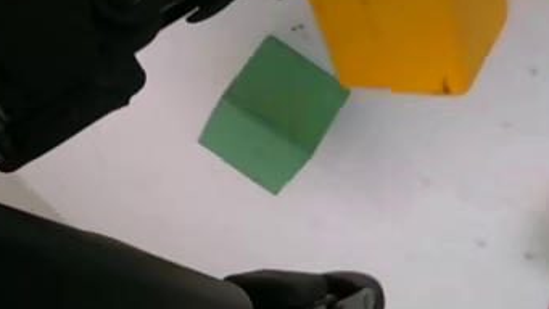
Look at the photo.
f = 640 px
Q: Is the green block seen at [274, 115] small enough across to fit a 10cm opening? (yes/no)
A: Yes
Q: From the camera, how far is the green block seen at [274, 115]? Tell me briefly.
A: Estimated at 28.9cm.
